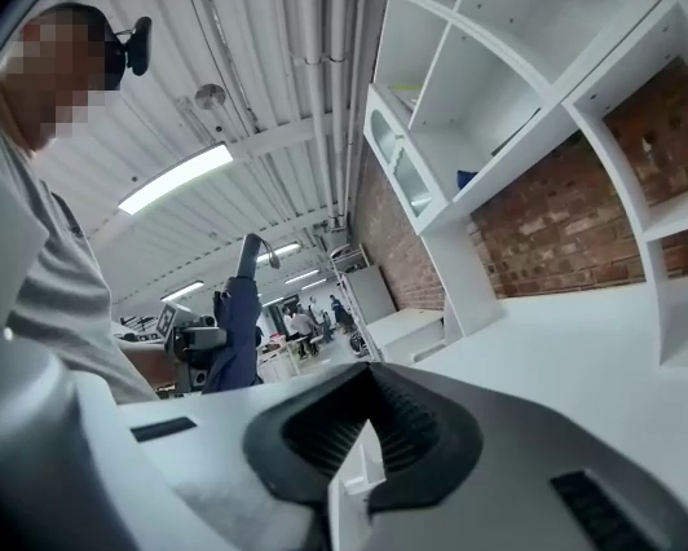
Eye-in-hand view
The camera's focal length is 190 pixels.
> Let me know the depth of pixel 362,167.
~78.1 in
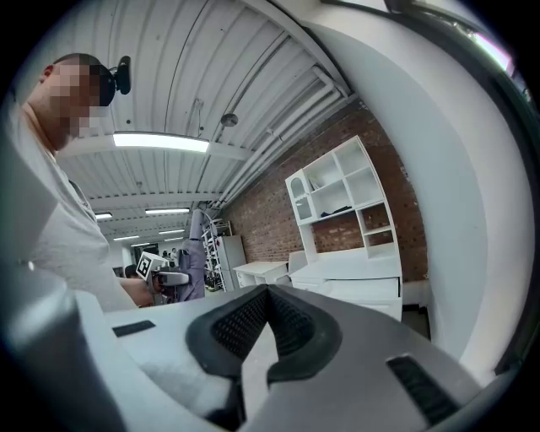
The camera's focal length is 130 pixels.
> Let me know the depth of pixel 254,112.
~57.6 in
